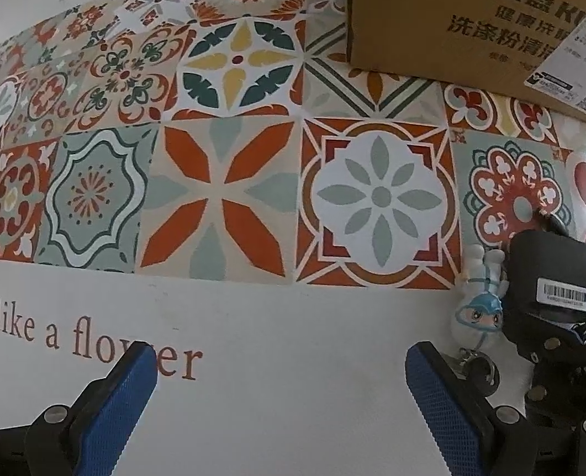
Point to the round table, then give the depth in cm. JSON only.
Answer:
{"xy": [229, 458], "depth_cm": 15.2}

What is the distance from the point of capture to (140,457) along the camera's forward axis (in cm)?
15.5

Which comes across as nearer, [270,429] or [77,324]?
[270,429]

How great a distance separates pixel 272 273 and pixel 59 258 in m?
0.145

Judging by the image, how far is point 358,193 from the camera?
18.0 cm

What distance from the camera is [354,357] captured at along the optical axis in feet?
0.527

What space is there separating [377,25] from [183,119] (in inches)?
5.17

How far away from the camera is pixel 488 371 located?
145mm

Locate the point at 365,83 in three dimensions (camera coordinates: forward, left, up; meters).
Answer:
(0.197, -0.047, 0.099)

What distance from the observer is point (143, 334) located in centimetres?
17.1

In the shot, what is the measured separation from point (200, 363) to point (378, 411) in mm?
96

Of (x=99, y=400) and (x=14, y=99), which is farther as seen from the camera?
(x=14, y=99)

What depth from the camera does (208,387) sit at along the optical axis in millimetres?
162

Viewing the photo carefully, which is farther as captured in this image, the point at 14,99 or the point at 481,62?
the point at 14,99

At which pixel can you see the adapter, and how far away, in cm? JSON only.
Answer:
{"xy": [552, 269], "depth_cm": 13.3}

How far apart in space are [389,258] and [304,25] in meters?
0.176

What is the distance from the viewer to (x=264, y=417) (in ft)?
0.514

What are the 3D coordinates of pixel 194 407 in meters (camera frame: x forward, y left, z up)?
(0.160, 0.053, -0.090)

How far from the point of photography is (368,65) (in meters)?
0.192
